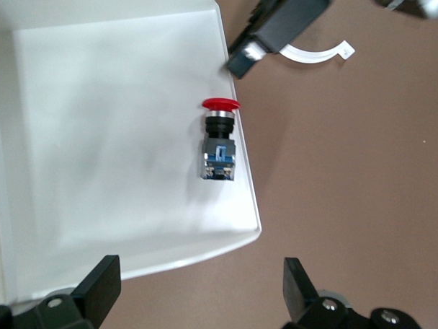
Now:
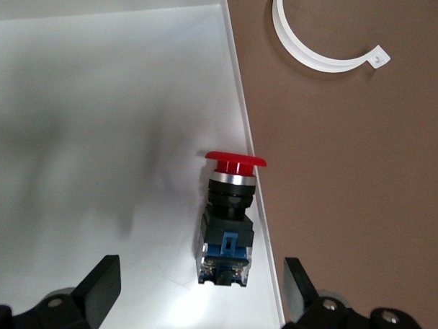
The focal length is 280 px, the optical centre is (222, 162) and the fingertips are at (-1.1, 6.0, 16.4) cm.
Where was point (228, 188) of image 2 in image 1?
[216, 119]
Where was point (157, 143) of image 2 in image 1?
[171, 103]
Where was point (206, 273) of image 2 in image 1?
[208, 174]
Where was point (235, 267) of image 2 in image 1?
[226, 168]
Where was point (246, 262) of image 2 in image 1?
[232, 165]
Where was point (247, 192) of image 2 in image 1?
[229, 122]
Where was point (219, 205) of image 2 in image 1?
[212, 131]
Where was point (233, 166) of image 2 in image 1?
[219, 105]
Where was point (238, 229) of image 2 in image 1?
[225, 144]
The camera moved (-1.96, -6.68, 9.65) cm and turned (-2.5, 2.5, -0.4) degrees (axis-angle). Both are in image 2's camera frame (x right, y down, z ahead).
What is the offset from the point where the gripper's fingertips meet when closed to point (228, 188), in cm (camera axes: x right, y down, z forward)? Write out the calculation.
In image 1: (216, 119)
Lens distortion: small
Without the rotation = (216, 119) rotated by (2.5, -2.5, 0.4) degrees = (204, 106)
Disparity in y = 106 - 188 = -82 px
Pixels from centre = 106 - 162 = -56 px
Depth = (focal length · move down - pixels from centre · move ahead) / disparity = (280 · (-6.68) - (-56) · 9.65) / (-82) = (-1870.4 - (-540.4)) / (-82) = -1330 / (-82) = 16.2 cm
Right of the camera = (x - centre x) · depth / focal length = (228 - 222) · 16.2 / 280 = 0.3 cm
Down from the camera = (y - centre y) · depth / focal length = (188 - 162) · 16.2 / 280 = 1.5 cm
From the fingertips = (right, down, depth) - fingertips = (0.3, 1.5, 16.2) - (-1.1, 6.0, 16.4) = (1.4, -4.5, -0.2) cm
Between the fingers? no
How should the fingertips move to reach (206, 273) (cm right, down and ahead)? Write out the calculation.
In image 1: (208, 174)
Lens distortion: small
Without the rotation = (208, 174) rotated by (2.5, -2.5, 0.4) degrees = (196, 162)
Disparity in y = 162 - 273 = -111 px
Pixels from centre = 162 - 162 = 0 px
Depth = (focal length · move down - pixels from centre · move ahead) / disparity = (280 · (-6.68) - 0 · 9.65) / (-111) = (-1870.4 - 0) / (-111) = -1870.4 / (-111) = 16.9 cm
Right of the camera = (x - centre x) · depth / focal length = (206 - 222) · 16.9 / 280 = -1.0 cm
Down from the camera = (y - centre y) · depth / focal length = (273 - 162) · 16.9 / 280 = 6.7 cm
From the fingertips = (right, down, depth) - fingertips = (-1.0, 6.7, 16.9) - (-1.1, 6.0, 16.4) = (0.1, 0.7, 0.5) cm
Between the fingers? yes
